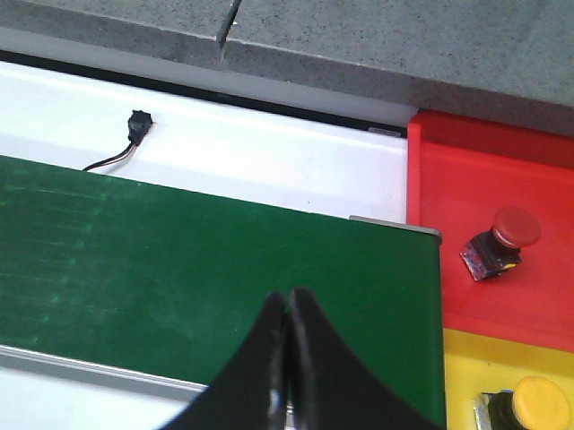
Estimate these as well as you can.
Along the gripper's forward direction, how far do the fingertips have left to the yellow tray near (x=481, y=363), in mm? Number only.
212
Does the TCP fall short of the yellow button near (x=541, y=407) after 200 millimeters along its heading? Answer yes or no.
no
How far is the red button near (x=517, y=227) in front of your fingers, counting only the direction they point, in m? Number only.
0.244
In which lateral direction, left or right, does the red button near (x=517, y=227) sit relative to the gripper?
right
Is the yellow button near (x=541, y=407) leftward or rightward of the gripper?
right
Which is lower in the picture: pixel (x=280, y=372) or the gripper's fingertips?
pixel (x=280, y=372)
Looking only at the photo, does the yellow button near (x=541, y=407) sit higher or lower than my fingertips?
lower
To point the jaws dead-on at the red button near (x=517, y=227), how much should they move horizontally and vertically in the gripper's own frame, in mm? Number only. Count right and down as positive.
[189, 77]
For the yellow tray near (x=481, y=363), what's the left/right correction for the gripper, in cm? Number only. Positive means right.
16.4
